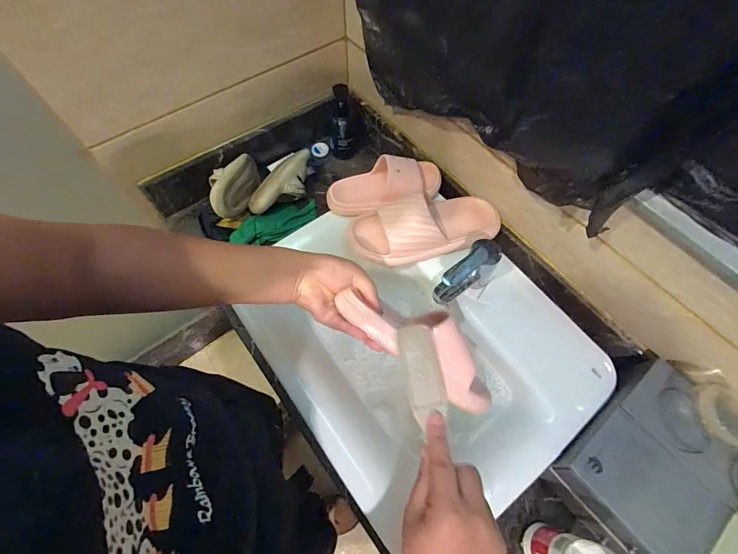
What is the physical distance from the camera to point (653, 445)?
0.497 metres

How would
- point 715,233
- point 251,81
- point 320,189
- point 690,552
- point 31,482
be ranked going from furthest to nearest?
point 320,189, point 251,81, point 690,552, point 715,233, point 31,482

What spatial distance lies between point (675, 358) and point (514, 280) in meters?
0.254

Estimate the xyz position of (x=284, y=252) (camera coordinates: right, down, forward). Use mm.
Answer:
(-100, -29, 432)

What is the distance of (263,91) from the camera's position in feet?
2.472

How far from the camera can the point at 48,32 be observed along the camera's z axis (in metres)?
0.493

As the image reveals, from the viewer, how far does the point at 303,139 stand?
85.8 cm

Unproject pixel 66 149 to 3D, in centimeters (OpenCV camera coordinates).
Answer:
(-51.0, -21.5, 61.5)

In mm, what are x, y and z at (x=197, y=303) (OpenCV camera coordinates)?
(-188, 29, 400)

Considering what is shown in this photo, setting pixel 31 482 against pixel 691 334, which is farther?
pixel 691 334

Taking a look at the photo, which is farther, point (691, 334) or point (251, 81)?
point (251, 81)

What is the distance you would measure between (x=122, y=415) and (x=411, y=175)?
1.809 ft

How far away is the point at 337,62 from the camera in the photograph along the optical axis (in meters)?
0.784

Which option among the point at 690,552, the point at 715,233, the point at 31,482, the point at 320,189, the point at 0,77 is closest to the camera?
the point at 31,482

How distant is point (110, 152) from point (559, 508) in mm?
966

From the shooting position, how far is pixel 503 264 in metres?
0.643

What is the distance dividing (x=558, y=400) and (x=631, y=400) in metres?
0.094

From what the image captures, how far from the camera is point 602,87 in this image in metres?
0.382

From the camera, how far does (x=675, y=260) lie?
0.468 meters

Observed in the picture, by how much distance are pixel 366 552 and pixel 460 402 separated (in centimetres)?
97.9

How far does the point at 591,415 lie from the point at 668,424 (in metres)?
0.092

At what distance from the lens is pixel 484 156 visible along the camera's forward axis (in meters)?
0.638
